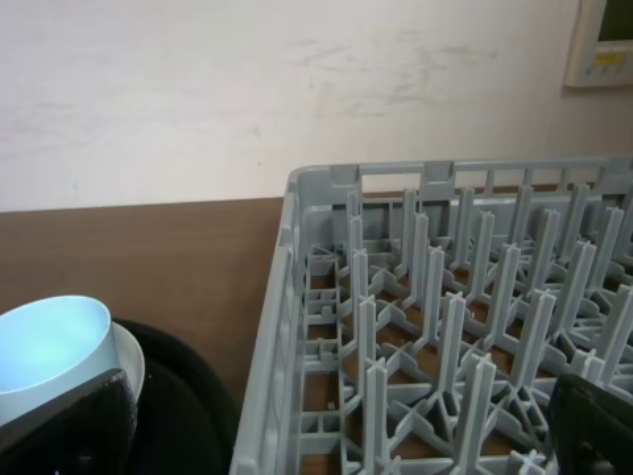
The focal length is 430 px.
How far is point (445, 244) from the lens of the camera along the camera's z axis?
45.2cm

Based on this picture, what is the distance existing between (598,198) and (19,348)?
1.599 ft

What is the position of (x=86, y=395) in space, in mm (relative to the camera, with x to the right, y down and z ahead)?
(-43, 30, 82)

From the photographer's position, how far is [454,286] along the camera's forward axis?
0.396 meters

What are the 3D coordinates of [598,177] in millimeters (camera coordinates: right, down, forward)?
(294, -63, 431)

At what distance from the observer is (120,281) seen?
18.32 inches

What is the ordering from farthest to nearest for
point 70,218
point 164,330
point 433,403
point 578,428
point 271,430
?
point 70,218
point 164,330
point 433,403
point 271,430
point 578,428

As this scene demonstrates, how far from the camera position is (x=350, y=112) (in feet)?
1.912

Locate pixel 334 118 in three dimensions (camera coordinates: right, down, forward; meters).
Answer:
(0.025, -0.163, 0.586)

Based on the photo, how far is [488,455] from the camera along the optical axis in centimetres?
24.8

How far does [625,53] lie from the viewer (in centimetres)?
54.4

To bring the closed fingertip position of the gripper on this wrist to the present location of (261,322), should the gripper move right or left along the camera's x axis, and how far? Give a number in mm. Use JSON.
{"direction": "left", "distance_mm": 33}

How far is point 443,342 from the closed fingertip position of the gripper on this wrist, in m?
0.192

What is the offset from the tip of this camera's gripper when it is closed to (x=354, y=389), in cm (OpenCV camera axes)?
(2.2, 7.0, 19.7)

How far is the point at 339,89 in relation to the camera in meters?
0.567

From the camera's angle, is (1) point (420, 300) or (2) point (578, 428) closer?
(2) point (578, 428)

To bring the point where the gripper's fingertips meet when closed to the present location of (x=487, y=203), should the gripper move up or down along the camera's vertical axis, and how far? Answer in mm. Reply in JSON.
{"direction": "up", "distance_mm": 70}

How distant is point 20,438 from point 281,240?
24.3 cm

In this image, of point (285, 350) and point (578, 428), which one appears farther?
point (285, 350)

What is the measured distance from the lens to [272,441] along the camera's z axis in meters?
0.188

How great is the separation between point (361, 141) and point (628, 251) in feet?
1.137

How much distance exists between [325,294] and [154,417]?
0.168 meters

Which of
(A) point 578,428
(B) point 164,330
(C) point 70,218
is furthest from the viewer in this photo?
(C) point 70,218

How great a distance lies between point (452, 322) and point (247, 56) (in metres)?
0.437

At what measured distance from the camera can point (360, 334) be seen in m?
0.265

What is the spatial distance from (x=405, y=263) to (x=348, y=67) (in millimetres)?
285

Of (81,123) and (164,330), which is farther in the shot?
(81,123)
